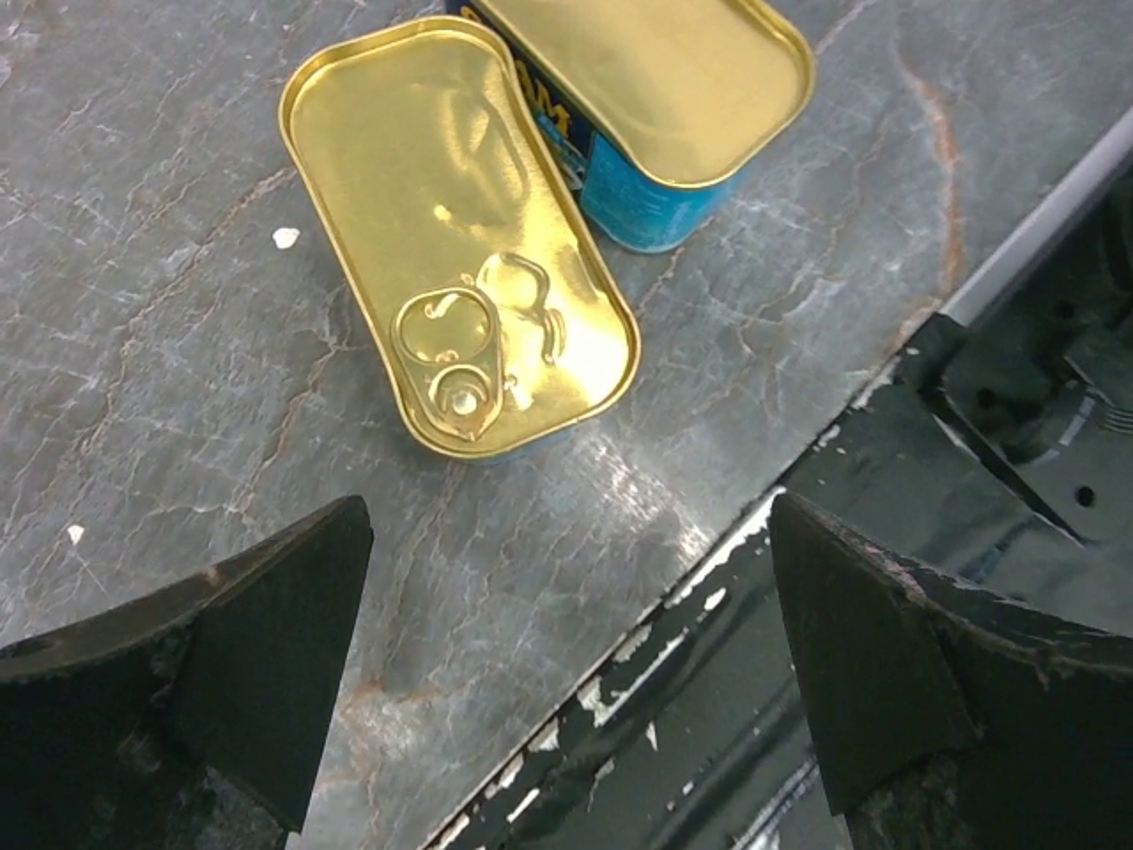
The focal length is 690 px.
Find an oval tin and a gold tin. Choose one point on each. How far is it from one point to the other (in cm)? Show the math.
Oval tin: pixel (659, 96), depth ≈ 16.3 cm
Gold tin: pixel (498, 314), depth ≈ 15.2 cm
Offset in the image plane ≈ 6.5 cm
Depth offset = 16.3 - 15.2 = 1.1 cm
Total distance = sqrt(offset in the image plane^2 + depth offset^2) = sqrt(6.5^2 + 1.1^2) = 6.6 cm
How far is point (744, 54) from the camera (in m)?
0.167
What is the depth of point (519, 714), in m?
0.186
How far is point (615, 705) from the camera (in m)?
0.189
